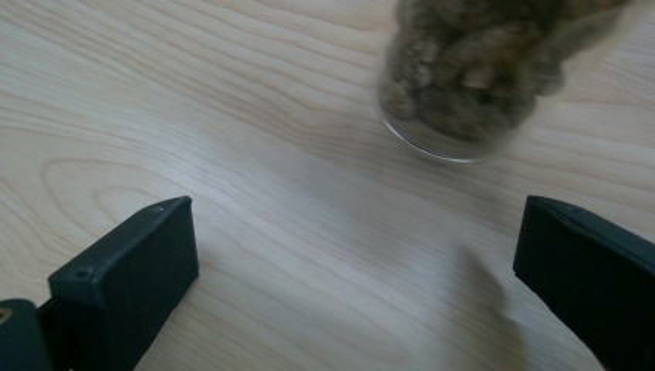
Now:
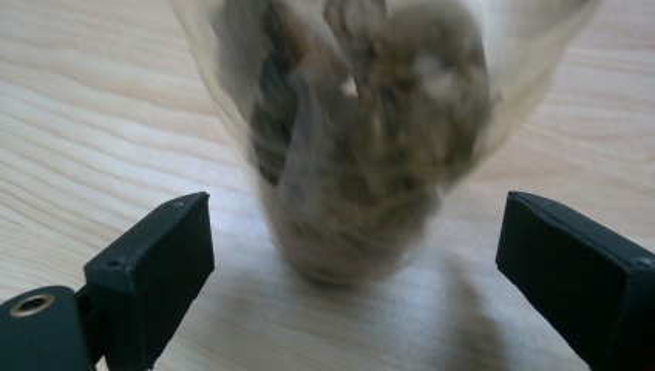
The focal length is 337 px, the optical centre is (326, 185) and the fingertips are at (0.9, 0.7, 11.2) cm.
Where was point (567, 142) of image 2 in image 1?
[641, 83]
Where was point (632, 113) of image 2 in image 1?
out of view
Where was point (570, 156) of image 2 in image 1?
[644, 93]
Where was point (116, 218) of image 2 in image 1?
[231, 87]
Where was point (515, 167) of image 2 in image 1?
[595, 95]
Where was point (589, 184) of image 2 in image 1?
out of view
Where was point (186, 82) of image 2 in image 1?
out of view
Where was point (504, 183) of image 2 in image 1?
[586, 106]
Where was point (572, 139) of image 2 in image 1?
[645, 81]
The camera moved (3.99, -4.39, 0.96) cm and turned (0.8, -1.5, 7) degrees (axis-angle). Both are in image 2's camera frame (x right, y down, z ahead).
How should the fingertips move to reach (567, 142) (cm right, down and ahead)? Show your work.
Match in image 1: (641, 83)
Lens distortion: small
Without the rotation = (641, 83) rotated by (-0.8, 1.5, -7) degrees = (641, 47)
Parallax in y = 47 - 142 = -95 px
Pixels from centre = 47 - 185 = -138 px
Depth = (focal length * move down - pixels from centre * move ahead) / parallax = (337 * (-4.39) - (-138) * 0.96) / (-95) = (-1479.43 - (-132.48)) / (-95) = -1346.95 / (-95) = 14.2 cm
Right of the camera = (x - centre x) * depth / focal length = (567 - 326) * 14.2 / 337 = 10.2 cm
Down from the camera = (y - centre y) * depth / focal length = (142 - 185) * 14.2 / 337 = -1.8 cm
From the fingertips = (right, down, depth) - fingertips = (10.2, -1.8, 14.2) - (0.9, 0.7, 11.2) = (9.3, -2.5, 3.0) cm
Between the fingers? no
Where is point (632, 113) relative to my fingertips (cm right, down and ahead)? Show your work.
Match in image 1: out of view, so can't triangulate
Estimated depth: about 14.6 cm
Right of the camera = (x - centre x) * depth / focal length = (632 - 326) * 14.6 / 337 = 13.3 cm
Down from the camera = (y - centre y) * depth / focal length = (113 - 185) * 14.6 / 337 = -3.1 cm
From the fingertips = (right, down, depth) - fingertips = (13.3, -3.1, 14.6) - (0.9, 0.7, 11.2) = (12.4, -3.8, 3.4) cm
Between the fingers? no
